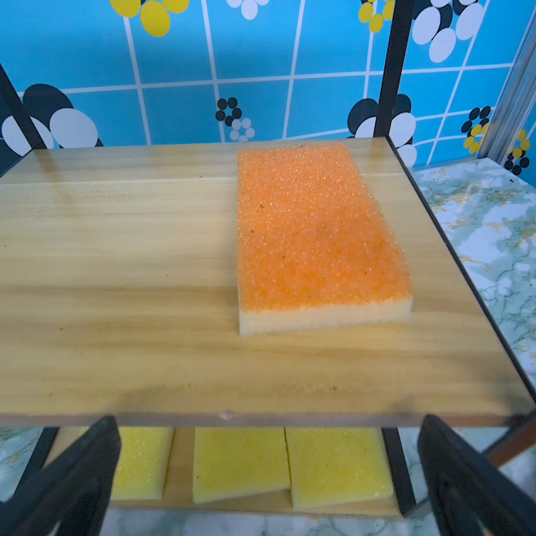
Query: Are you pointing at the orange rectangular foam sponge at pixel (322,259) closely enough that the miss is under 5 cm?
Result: Yes.
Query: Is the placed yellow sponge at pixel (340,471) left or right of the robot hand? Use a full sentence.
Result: With the gripper as reference, the placed yellow sponge at pixel (340,471) sits to the right.
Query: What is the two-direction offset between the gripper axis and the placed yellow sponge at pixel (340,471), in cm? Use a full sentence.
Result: The sideways and vertical offset from the gripper's axis to the placed yellow sponge at pixel (340,471) is 5.2 cm to the right and 13.5 cm down.
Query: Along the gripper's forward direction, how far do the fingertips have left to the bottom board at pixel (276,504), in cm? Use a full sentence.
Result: For the fingertips to be even with the bottom board at pixel (276,504), the arm must advance 6.0 cm.
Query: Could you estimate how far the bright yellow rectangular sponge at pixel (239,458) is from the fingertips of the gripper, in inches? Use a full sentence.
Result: From the fingertips, the distance to the bright yellow rectangular sponge at pixel (239,458) comes to 6.2 in.
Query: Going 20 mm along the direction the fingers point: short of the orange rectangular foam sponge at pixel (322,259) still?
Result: Yes.
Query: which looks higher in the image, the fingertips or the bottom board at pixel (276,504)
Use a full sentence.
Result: In the image, the fingertips appear higher than the bottom board at pixel (276,504).
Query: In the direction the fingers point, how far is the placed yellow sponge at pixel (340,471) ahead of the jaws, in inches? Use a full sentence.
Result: To be level with the placed yellow sponge at pixel (340,471), the gripper must still advance 2.6 in.
